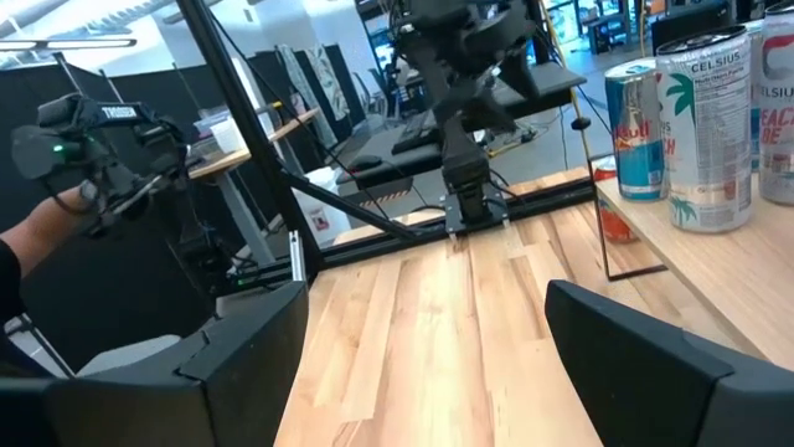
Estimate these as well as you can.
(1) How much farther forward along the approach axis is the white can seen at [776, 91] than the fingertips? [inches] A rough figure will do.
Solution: 9
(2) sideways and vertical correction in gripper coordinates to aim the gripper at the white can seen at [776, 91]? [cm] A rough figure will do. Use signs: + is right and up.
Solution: 28, 5
